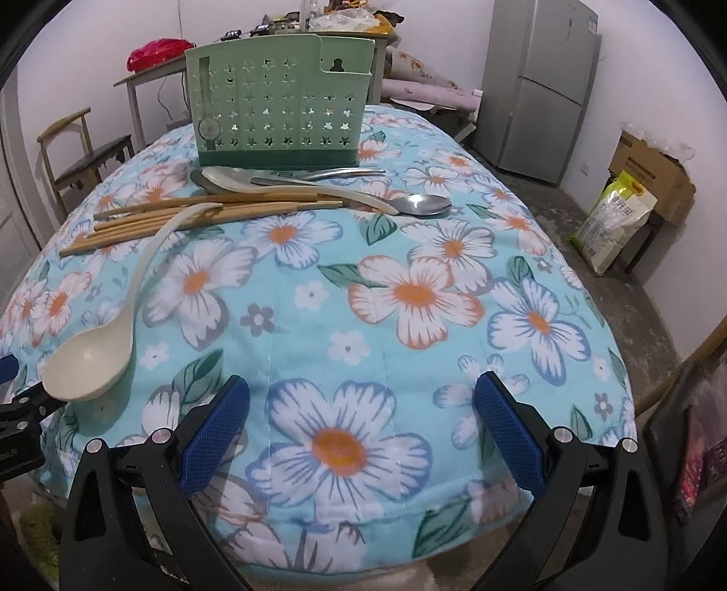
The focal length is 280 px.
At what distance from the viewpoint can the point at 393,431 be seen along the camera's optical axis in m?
0.10

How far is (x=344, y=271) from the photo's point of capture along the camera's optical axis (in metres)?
0.16

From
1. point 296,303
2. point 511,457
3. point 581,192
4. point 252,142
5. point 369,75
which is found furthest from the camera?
point 581,192

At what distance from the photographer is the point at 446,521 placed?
0.08 meters

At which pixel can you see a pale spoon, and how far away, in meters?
(255, 180), 0.206 meters

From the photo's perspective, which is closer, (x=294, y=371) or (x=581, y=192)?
(x=294, y=371)

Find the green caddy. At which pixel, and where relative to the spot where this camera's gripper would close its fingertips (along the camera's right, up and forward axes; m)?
(282,98), offset (-0.071, 0.218, 0.067)

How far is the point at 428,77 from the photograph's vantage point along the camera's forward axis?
1.53m

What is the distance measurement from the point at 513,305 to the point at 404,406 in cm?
9.2

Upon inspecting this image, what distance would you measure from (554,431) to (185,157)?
1.301 feet

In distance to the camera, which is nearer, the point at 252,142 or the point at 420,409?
the point at 420,409

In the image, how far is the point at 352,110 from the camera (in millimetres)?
219

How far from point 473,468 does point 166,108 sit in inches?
84.88

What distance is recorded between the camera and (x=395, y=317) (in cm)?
13.7

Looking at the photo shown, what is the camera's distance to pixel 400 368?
11.8 centimetres

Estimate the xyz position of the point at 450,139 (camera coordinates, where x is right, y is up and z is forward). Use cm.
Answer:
(14.8, 26.1, 38.3)

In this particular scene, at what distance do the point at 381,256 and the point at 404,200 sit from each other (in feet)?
0.26

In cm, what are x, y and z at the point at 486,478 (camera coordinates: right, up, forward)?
(4.9, -6.9, 8.5)

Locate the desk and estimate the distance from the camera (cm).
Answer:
(536, 318), 14.2 cm

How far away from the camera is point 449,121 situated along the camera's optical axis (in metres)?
1.66
